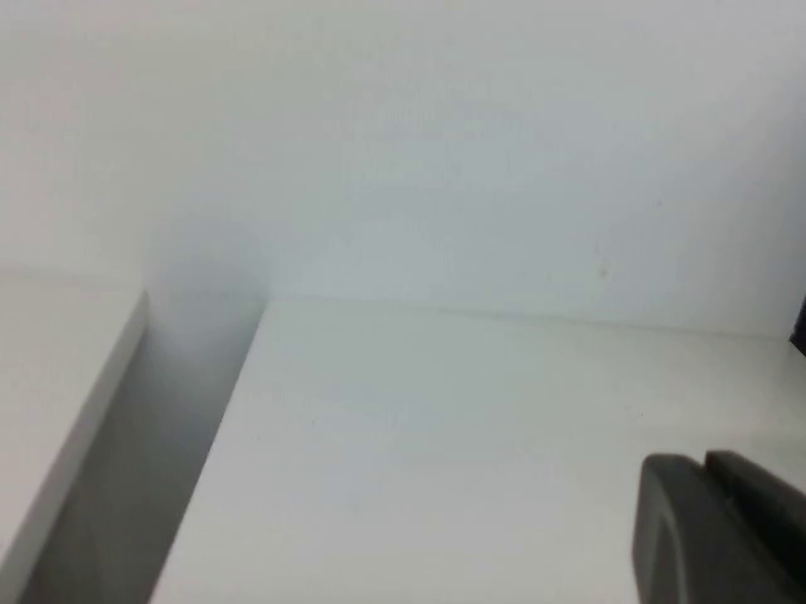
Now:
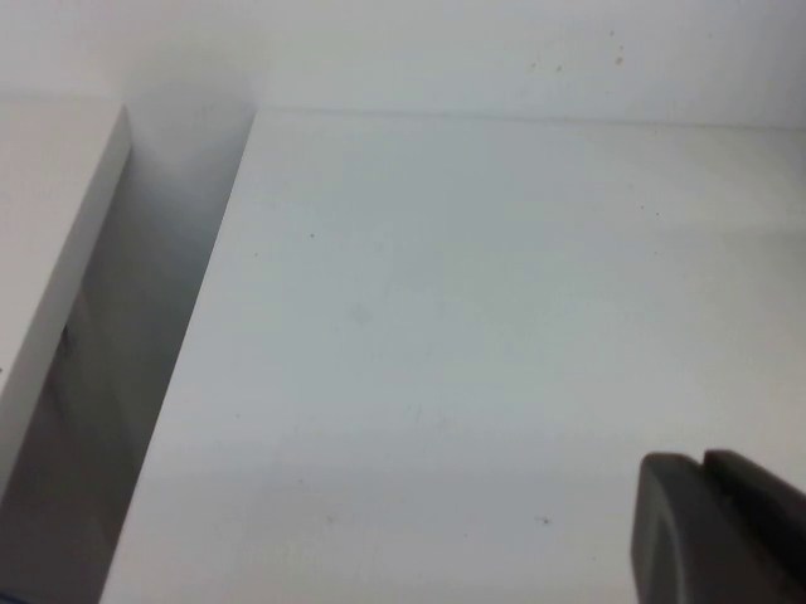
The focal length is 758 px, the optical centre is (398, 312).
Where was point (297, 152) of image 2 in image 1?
[305, 339]
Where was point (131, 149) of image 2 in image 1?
[146, 329]
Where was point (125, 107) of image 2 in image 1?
[146, 292]
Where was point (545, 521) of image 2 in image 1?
out of view
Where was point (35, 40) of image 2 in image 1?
[69, 231]
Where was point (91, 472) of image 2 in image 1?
out of view
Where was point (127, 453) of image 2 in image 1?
out of view
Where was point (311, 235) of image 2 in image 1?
[315, 422]
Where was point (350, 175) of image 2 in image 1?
[354, 363]
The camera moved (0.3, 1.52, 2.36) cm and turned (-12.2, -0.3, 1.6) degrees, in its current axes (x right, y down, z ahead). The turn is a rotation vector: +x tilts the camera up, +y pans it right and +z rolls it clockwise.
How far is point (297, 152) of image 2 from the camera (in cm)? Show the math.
Match in image 1: (305, 339)
Lens distortion: small
Without the rotation = (305, 339) rotated by (12.2, 0.3, -1.6) degrees = (306, 179)
Shift in y = 179 - 152 = 27 px
Pixels from centre = 179 - 312 = -133 px
Depth = (focal length · move down - pixels from centre · move ahead) / shift = (758 · 1.52 - (-133) · 2.36) / 27 = (1152.16 - (-313.88)) / 27 = 1466.04 / 27 = 54.3 cm
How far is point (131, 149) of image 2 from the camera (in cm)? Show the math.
Match in image 1: (146, 329)
Lens distortion: small
Without the rotation = (146, 329) rotated by (12.2, 0.3, -1.6) degrees = (144, 173)
Shift in y = 173 - 149 = 24 px
Pixels from centre = 173 - 312 = -139 px
Depth = (focal length · move down - pixels from centre · move ahead) / shift = (758 · 1.52 - (-139) · 2.36) / 24 = (1152.16 - (-328.04)) / 24 = 1480.2 / 24 = 61.7 cm
